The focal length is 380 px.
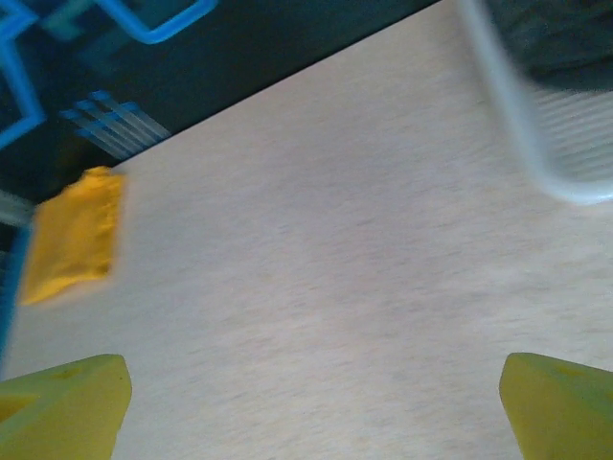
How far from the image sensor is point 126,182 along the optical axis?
0.682 m

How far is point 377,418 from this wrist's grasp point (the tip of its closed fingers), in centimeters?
29.5

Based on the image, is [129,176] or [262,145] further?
[129,176]

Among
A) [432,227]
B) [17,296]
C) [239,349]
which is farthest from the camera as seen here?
[17,296]

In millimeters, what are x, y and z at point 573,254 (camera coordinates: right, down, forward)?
(230, 18, 321)

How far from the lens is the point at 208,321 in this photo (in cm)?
48.0

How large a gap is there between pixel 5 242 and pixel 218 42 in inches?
25.91

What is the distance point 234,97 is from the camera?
1.989 feet

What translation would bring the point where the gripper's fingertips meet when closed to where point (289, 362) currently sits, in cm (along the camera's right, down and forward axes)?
(-2.1, 10.6, 31.5)

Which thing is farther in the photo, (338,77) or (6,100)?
(6,100)

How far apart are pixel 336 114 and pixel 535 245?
29.3cm

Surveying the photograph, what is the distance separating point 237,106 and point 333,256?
0.329m

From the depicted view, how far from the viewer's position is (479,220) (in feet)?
1.207

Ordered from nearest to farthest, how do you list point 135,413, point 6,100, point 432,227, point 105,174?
1. point 432,227
2. point 135,413
3. point 6,100
4. point 105,174

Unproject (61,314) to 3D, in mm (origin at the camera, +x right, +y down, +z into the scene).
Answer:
(-418, 138, 631)

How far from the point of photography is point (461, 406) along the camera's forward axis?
319 millimetres

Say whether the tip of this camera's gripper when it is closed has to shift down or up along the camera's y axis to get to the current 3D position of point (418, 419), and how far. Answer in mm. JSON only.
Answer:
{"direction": "down", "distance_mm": 130}

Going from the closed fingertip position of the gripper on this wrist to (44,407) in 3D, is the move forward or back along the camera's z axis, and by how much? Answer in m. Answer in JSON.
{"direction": "back", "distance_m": 0.027}

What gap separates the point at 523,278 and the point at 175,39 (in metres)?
0.516

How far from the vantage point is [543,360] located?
8.3cm

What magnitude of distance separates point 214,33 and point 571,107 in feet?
1.435

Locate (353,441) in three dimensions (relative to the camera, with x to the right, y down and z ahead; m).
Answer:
(0.043, 0.194, 0.349)

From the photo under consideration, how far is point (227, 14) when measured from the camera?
487 millimetres

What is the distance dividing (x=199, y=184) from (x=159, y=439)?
1.159 feet

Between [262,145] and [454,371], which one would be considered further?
[262,145]

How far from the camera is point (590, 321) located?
0.981 feet

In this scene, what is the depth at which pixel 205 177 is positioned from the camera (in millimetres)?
585
